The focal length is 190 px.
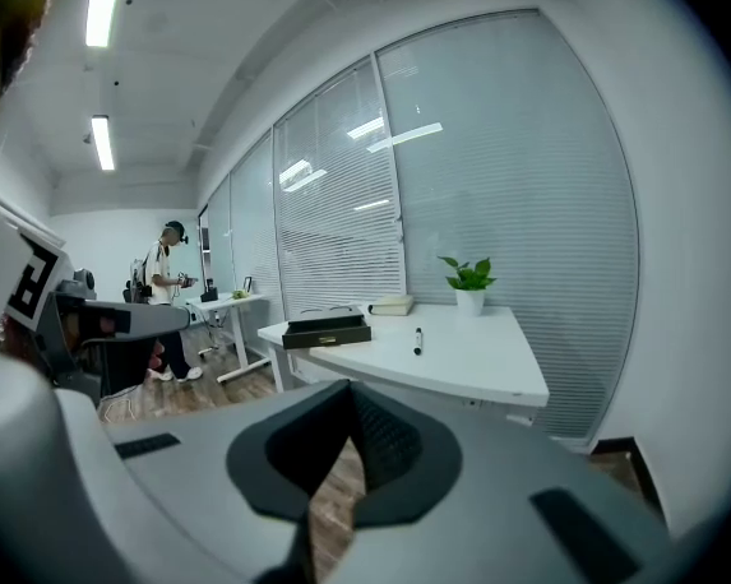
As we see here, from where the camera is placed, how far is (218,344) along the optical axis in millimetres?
2316

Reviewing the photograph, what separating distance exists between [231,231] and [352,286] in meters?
2.01

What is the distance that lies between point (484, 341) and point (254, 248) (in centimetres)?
204.7

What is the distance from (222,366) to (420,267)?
2.33m

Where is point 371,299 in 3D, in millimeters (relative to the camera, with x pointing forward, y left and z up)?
(1096, -36, -41)

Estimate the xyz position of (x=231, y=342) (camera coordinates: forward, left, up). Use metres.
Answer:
(2.477, 2.017, -0.774)

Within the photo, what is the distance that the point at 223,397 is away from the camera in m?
1.28

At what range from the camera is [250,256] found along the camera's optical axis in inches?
72.61

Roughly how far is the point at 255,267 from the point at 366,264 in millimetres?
1361

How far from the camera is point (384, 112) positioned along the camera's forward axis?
0.84m

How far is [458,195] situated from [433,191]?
120 millimetres

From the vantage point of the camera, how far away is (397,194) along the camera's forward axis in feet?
2.97

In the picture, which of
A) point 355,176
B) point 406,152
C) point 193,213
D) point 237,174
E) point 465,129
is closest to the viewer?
point 465,129

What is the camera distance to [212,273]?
2812 mm

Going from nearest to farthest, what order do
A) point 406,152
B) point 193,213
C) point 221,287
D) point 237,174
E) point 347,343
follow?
point 347,343, point 406,152, point 237,174, point 221,287, point 193,213

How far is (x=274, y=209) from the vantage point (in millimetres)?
1483

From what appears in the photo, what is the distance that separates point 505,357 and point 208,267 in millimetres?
4647

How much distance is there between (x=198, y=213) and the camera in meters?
2.99

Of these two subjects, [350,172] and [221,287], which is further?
[221,287]

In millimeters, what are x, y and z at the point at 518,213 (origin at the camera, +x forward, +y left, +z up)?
(641, -628, 316)

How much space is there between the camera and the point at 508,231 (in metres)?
0.68

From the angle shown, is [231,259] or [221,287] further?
[221,287]

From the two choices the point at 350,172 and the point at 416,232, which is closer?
the point at 416,232
